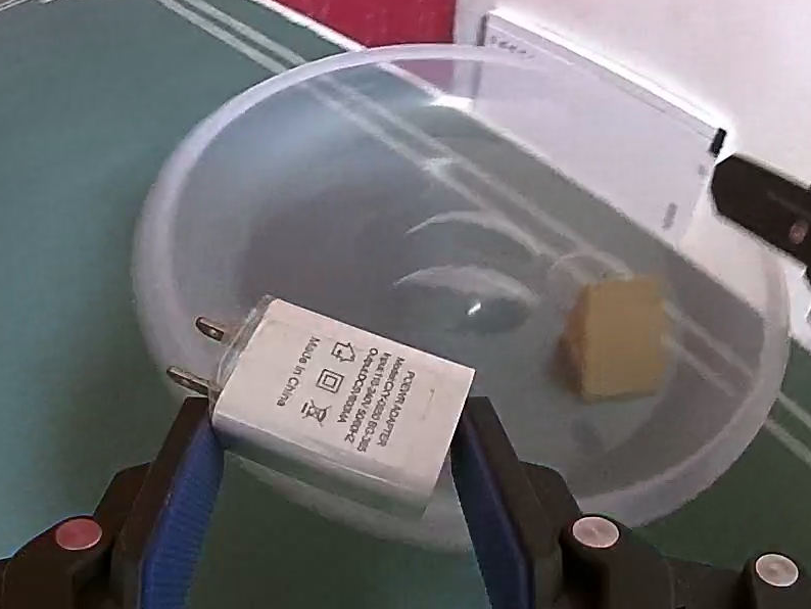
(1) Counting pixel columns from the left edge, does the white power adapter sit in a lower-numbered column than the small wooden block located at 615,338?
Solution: Yes
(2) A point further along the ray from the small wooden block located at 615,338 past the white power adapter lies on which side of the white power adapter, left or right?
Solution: Left
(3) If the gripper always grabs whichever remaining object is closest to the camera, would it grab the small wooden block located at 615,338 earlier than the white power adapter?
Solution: No
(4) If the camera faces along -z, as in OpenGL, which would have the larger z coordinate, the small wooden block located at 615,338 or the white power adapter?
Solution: The white power adapter
